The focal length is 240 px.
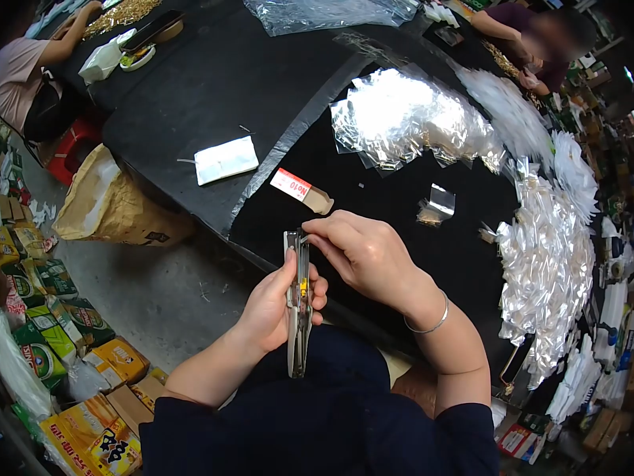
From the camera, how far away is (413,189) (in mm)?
381

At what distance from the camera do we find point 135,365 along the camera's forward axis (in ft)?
2.370

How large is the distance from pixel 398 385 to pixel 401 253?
3.019ft

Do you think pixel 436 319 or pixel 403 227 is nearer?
pixel 436 319

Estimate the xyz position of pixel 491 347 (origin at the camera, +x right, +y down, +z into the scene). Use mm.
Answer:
(382, 237, 389)

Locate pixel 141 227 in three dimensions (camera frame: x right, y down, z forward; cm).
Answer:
(-54.6, -3.7, 61.1)

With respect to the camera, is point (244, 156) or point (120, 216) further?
point (120, 216)

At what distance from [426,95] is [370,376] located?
0.517 metres

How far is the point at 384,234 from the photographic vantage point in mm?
209

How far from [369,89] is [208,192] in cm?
32.2

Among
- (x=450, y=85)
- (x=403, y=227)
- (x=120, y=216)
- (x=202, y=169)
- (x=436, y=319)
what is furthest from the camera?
(x=120, y=216)

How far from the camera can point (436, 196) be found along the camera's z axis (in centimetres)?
34.8

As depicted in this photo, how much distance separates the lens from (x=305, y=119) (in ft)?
1.183

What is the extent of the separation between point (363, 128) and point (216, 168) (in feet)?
0.778

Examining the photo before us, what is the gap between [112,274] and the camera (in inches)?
33.42

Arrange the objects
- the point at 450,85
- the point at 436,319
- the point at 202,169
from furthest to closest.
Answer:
the point at 450,85
the point at 202,169
the point at 436,319

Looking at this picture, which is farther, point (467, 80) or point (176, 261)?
point (176, 261)

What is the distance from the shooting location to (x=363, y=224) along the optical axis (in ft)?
0.708

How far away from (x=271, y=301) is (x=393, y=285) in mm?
130

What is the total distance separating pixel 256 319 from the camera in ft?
0.818

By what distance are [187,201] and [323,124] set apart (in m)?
0.240

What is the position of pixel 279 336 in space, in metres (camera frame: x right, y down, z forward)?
(-0.045, 0.116, 0.268)

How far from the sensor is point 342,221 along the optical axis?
224 mm
